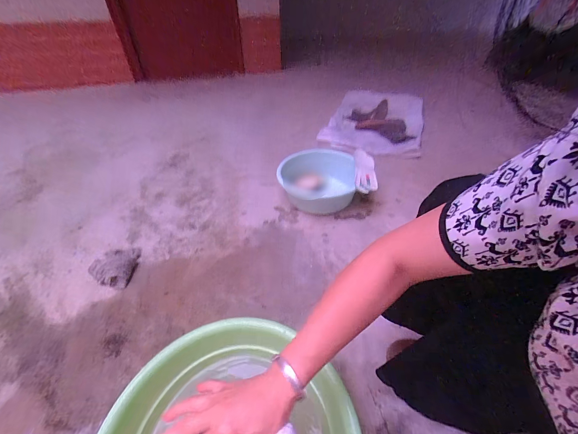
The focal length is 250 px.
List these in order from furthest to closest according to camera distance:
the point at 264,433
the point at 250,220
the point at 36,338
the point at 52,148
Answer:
the point at 52,148 → the point at 250,220 → the point at 36,338 → the point at 264,433

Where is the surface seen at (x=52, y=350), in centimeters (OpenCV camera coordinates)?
(-54.7, 30.9, 58.9)

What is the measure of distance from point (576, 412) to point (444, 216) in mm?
158

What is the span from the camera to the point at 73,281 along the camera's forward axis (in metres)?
0.74

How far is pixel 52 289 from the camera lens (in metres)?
0.72

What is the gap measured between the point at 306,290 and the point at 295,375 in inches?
16.08

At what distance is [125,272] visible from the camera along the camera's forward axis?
2.369 ft

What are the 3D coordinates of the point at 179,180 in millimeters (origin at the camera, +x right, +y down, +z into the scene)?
(-482, -160, 1121)

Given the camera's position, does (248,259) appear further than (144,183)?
No

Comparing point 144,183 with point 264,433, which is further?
point 144,183

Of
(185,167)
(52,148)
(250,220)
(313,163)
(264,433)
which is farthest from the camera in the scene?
(52,148)

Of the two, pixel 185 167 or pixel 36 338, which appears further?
pixel 185 167

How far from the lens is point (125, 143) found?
1.55 metres

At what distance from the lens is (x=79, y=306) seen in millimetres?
672

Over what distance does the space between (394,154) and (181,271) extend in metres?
1.10

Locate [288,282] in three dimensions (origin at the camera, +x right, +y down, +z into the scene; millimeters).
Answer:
(-2, 181, 708)

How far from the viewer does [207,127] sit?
1.51 meters

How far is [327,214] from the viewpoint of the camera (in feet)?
3.00

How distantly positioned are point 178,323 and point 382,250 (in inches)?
21.60

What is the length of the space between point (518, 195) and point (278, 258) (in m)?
0.64

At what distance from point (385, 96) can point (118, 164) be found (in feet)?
5.51

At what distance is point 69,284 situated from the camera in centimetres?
73.4

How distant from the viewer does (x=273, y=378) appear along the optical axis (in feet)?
0.93
